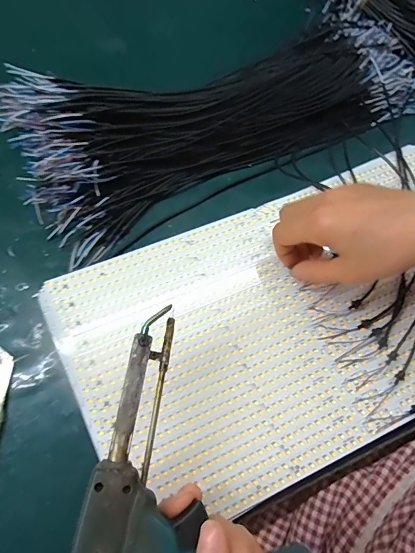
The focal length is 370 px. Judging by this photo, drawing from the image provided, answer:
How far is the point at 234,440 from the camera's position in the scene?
0.955 ft

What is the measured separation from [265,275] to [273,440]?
14.5cm

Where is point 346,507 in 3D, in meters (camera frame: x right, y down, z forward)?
(0.145, 0.242, 0.364)

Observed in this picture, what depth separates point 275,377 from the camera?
309mm

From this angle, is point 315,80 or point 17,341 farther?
point 315,80

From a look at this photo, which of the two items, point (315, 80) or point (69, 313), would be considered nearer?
point (69, 313)

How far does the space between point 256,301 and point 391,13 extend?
428mm

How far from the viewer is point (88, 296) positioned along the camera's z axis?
0.324m

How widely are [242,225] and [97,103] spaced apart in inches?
6.98

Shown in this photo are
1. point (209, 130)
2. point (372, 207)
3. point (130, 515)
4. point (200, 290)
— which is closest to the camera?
point (130, 515)

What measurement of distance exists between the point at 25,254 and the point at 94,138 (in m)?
0.131

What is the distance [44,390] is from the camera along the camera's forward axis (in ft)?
1.084

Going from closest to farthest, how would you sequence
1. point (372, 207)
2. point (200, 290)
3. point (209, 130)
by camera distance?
point (372, 207) < point (200, 290) < point (209, 130)

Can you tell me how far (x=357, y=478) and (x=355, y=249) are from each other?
0.830 ft

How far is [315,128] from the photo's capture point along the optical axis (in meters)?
0.425

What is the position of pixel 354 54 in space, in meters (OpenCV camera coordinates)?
(0.175, -0.263, 0.442)

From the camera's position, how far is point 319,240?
0.272 metres

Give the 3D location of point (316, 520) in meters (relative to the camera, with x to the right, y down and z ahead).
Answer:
(0.112, 0.251, 0.357)

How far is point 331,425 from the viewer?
298 mm

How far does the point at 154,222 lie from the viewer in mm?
389

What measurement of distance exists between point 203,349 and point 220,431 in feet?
0.226

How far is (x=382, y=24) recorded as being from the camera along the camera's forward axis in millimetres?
475
